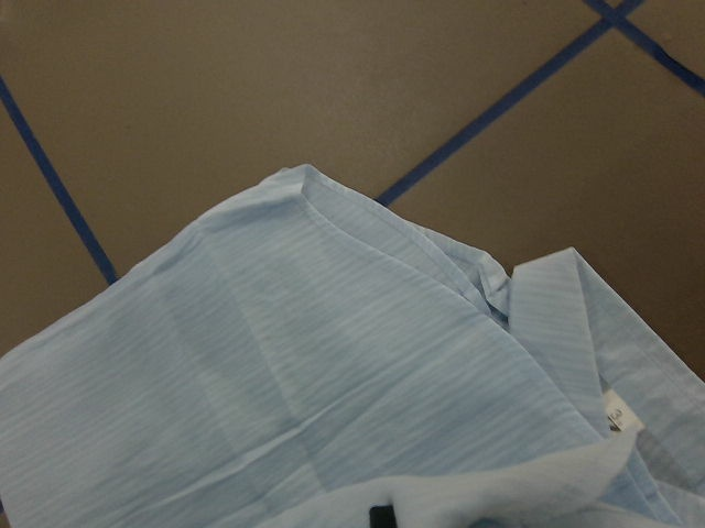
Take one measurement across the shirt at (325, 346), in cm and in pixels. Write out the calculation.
Actual span ≈ 42.6 cm
Edges: (19, 346), (666, 346)
Span in pixels = 666 − 19 = 647 px
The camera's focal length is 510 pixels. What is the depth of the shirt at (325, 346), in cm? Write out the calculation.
Distance from the camera = focal length × actual span / span in pixels = 510 × 42.6 / 647 = 33.6 cm
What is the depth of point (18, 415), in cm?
35.1
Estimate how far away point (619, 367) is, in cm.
29.1
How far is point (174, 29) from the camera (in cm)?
42.3
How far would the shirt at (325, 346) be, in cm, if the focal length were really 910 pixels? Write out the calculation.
Distance from the camera = focal length × actual span / span in pixels = 910 × 42.6 / 647 = 59.9 cm
